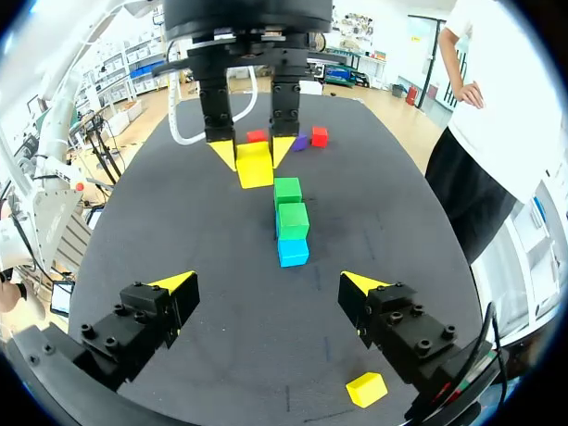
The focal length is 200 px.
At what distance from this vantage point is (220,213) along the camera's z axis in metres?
0.28

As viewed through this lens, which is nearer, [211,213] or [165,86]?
[211,213]

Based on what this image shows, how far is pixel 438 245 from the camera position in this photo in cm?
25.2

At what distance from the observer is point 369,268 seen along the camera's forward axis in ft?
0.76

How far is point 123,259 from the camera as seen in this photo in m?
0.21

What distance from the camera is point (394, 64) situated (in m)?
2.85

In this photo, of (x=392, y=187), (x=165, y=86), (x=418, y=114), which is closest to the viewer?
(x=392, y=187)

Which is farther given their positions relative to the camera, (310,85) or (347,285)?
(310,85)

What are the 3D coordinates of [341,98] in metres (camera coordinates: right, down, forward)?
(0.210, -0.407, 0.594)

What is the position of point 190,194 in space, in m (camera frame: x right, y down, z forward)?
(-0.152, -0.029, 0.293)

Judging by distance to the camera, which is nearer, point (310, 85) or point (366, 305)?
point (366, 305)

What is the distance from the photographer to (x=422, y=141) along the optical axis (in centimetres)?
204.9

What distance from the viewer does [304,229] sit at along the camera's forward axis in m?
0.21

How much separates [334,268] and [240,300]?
0.12 meters

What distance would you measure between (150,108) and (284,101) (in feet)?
11.70

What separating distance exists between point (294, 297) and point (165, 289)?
166 mm

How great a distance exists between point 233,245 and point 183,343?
141mm

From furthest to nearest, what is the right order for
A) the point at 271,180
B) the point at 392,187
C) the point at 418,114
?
1. the point at 418,114
2. the point at 392,187
3. the point at 271,180

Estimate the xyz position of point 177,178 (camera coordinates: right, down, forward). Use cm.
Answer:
(-19.4, -6.3, 31.6)

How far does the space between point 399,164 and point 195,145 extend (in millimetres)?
456

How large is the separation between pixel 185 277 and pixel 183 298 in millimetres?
13

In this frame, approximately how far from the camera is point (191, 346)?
0.16 metres

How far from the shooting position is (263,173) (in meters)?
0.18
